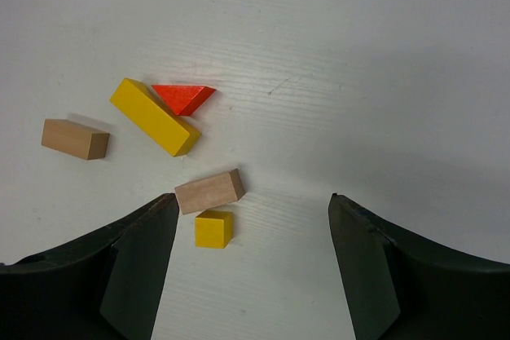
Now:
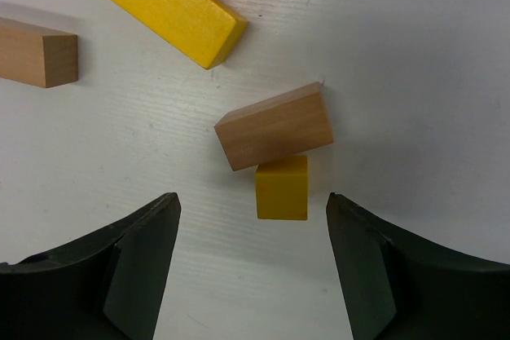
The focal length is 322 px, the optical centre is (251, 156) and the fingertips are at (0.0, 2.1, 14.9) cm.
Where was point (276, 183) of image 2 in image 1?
[206, 223]
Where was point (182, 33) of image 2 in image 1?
[163, 137]
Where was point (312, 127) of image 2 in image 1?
[228, 190]
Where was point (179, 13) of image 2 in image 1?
[162, 127]
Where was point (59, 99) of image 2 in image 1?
[91, 167]
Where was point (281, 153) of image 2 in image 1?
[211, 205]
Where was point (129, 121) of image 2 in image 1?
[130, 183]
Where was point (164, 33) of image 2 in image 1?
[154, 137]
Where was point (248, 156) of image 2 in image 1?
[192, 206]
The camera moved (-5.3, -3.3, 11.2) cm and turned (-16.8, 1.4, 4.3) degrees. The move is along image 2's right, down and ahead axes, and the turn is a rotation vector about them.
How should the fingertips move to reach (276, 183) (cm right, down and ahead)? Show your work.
Match in image 1: (206, 223)
Lens distortion: small
With the camera's turn undone = (206, 223) rotated by (16.8, -1.4, -4.3) degrees = (200, 131)
Disparity in x = 200 - 276 = -76 px
Pixels from centre = 200 - 251 = -51 px
Depth = (focal length × move right - pixels from centre × move ahead) / disparity = (322 × (-5.3) - (-51) × 11.2) / (-76) = (-1706.6 - (-571.2)) / (-76) = -1135.4 / (-76) = 14.9 cm
Right of the camera = (x - centre x) × depth / focal length = (276 - 251) × 14.9 / 322 = 1.2 cm
Down from the camera = (y - centre y) × depth / focal length = (183 - 156) × 14.9 / 322 = 1.2 cm
From the fingertips = (right, down, depth) - fingertips = (1.2, 1.2, 14.9) - (0.0, 2.1, 14.9) = (1.2, -0.9, 0.0) cm
Would the fingertips close on that exact spot? maybe
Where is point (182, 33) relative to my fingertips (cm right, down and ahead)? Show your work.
Match in image 1: (163, 137)
Lens distortion: small
With the camera's turn undone = (163, 137) rotated by (16.8, -1.4, -4.3) degrees = (144, 45)
Disparity in x = 144 - 182 = -38 px
Pixels from centre = 144 - 251 = -107 px
Depth = (focal length × move right - pixels from centre × move ahead) / disparity = (322 × (-5.3) - (-107) × 11.2) / (-38) = (-1706.6 - (-1198.4)) / (-38) = -508.2 / (-38) = 13.4 cm
Right of the camera = (x - centre x) × depth / focal length = (182 - 251) × 13.4 / 322 = -2.9 cm
Down from the camera = (y - centre y) × depth / focal length = (33 - 156) × 13.4 / 322 = -5.1 cm
From the fingertips = (right, down, depth) - fingertips = (-2.9, -5.1, 13.4) - (0.0, 2.1, 14.9) = (-2.9, -7.2, -1.5) cm
Would the fingertips close on that exact spot? no
